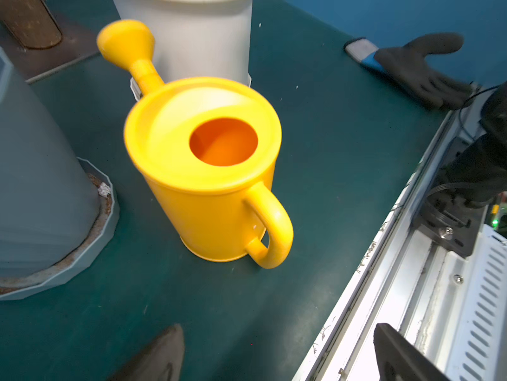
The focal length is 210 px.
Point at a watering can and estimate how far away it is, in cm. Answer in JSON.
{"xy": [203, 127], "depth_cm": 13.4}
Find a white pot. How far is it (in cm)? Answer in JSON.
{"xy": [201, 30], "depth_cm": 19.8}
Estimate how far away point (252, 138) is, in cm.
13.7
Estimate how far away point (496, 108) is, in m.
0.207
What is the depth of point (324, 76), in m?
0.392
